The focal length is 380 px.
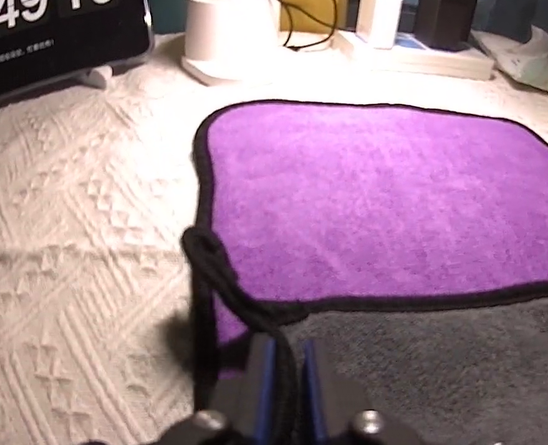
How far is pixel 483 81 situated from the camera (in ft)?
1.273

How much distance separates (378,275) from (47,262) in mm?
158

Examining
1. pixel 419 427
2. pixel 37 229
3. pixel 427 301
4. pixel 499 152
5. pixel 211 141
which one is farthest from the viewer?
pixel 499 152

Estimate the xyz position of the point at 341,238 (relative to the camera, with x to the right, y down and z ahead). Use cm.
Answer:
(3.2, 0.7, 18.0)

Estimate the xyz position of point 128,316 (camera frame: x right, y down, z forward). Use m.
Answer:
(-0.060, 0.038, 0.147)

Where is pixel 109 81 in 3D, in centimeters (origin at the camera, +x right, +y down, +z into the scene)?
(-14.8, -12.9, 30.7)

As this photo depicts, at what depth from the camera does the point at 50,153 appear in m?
0.229

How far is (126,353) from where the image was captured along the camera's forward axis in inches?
5.31

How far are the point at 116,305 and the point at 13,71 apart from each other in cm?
27.6

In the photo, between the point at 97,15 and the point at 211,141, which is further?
the point at 97,15

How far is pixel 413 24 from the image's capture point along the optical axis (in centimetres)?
39.6

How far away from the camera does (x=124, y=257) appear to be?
0.170m

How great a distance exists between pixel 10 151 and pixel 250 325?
0.229 m

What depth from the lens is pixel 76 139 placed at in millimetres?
241

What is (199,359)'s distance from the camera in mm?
135

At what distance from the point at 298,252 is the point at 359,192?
0.058 metres

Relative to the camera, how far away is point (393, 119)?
0.276m

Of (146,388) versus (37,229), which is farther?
(37,229)

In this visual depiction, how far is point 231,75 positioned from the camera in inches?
12.11

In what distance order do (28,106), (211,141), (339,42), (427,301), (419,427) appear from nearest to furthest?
(419,427)
(427,301)
(211,141)
(28,106)
(339,42)

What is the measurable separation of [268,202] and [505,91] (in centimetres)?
36.2

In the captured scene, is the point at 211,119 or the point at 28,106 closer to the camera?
the point at 211,119

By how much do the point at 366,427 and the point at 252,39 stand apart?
1.102 feet
